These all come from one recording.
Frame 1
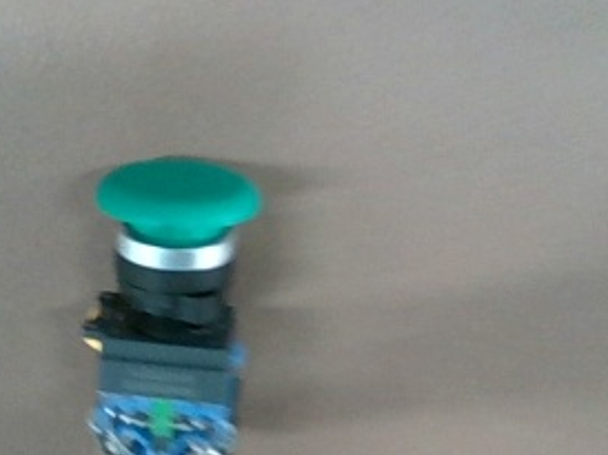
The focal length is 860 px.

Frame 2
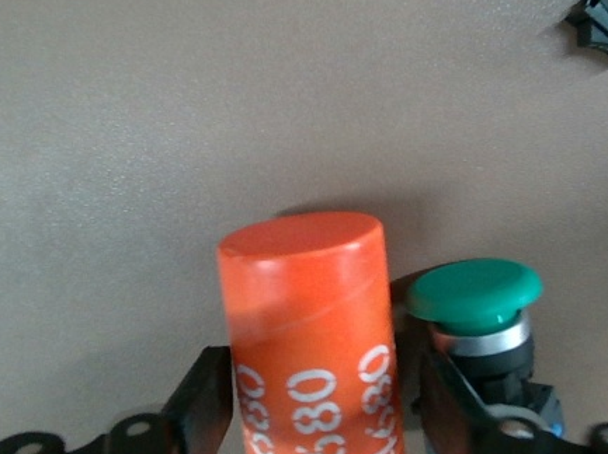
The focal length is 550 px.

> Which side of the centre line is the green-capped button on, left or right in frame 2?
right
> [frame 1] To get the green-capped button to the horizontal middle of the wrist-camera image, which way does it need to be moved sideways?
right
